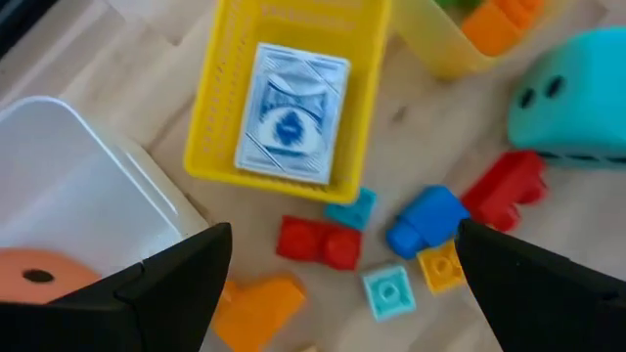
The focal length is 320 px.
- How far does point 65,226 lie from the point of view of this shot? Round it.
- Approx. 10 inches.
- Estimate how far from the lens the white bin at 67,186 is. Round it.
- Approx. 10 inches.
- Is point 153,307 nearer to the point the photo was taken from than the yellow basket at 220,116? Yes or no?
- Yes.
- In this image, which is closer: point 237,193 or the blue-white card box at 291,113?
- The blue-white card box at 291,113.
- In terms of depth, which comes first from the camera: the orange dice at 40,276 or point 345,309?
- The orange dice at 40,276.
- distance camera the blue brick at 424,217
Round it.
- Approx. 9 inches.
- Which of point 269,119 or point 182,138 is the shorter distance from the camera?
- Point 269,119.
